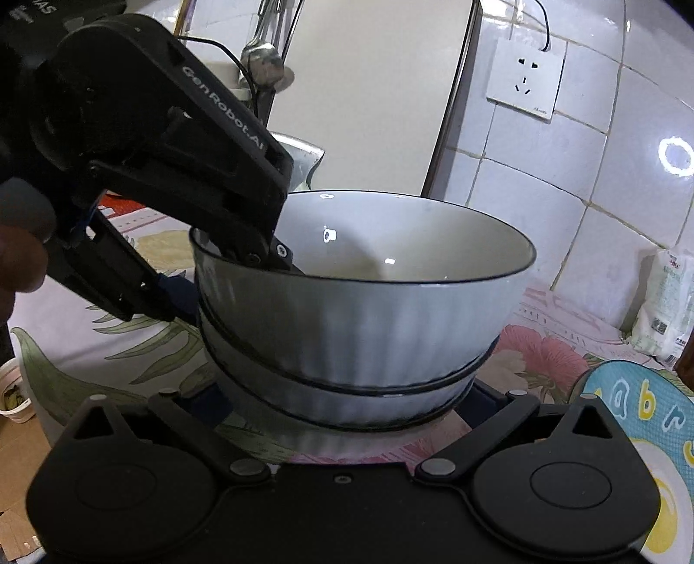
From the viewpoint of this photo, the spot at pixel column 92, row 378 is 14 cm away.
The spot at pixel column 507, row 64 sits 28 cm from the camera.
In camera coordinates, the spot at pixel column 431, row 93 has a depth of 32 cm.
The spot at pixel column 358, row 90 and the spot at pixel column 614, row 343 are 45 cm apart.
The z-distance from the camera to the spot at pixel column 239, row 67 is 37 cm.
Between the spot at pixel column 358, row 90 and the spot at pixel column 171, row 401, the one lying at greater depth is the spot at pixel column 358, row 90.
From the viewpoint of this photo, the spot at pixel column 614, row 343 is 28 cm away.
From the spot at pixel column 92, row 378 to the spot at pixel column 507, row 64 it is 50 cm.
